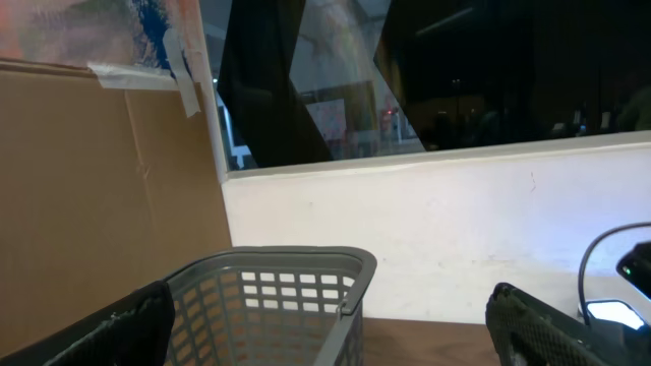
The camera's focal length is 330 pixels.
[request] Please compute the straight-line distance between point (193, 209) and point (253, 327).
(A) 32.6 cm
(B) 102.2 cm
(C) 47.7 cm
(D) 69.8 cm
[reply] A
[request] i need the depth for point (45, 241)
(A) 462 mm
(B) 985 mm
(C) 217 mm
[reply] A
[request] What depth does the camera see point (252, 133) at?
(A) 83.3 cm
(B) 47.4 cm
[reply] A
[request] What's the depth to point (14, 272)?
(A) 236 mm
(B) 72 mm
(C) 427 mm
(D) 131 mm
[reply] C
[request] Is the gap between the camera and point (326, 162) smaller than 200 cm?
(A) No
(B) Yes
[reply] B
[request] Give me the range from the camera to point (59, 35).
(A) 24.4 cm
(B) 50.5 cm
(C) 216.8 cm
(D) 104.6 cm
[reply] B
